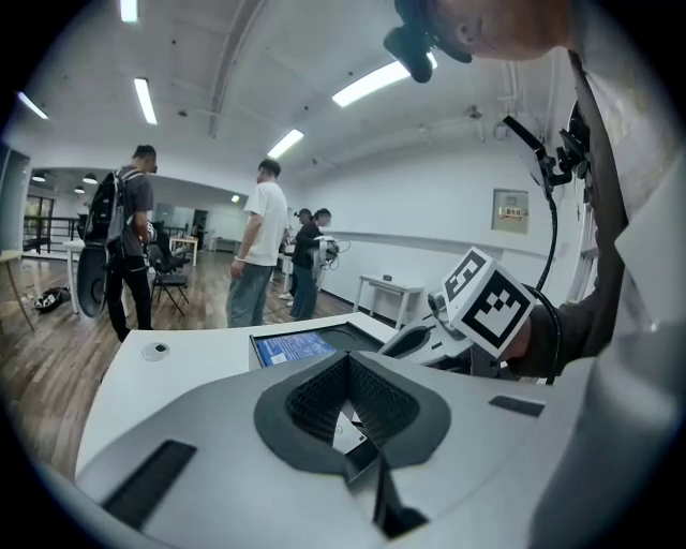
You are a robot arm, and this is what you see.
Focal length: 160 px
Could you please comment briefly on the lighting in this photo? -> The room is lit by bright, long ceiling lights.
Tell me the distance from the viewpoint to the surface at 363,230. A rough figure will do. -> 2.9 m
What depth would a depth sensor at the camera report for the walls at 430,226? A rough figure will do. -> 2.1 m
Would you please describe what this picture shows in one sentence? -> A wide-angle view over a gripper at a white desk shows another hand-held gripper with black-and-white square markers on the right, while several people stand in a large white-walled room with a wooden floor.
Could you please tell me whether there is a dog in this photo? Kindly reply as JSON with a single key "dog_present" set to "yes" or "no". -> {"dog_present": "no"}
